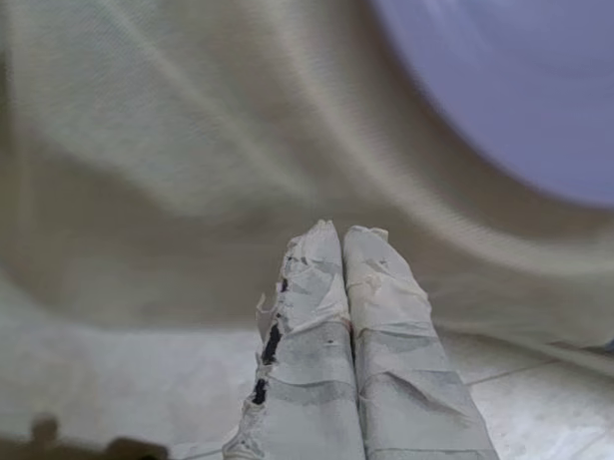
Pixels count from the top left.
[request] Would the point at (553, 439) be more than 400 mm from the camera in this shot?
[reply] Yes
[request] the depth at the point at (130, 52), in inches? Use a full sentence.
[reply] The point at (130, 52) is at a depth of 5.8 in.
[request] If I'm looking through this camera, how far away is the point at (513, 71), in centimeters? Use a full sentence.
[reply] The point at (513, 71) lies at roughly 18.7 cm from the camera.
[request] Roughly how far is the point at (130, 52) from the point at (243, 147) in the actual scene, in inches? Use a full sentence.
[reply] From the point at (130, 52) to the point at (243, 147) it is 1.4 in.
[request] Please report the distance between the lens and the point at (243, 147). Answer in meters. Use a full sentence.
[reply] In this image, the depth of the point at (243, 147) is roughly 0.165 m.
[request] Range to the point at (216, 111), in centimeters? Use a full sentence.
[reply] From where the picture was taken, the point at (216, 111) is about 15.9 cm away.
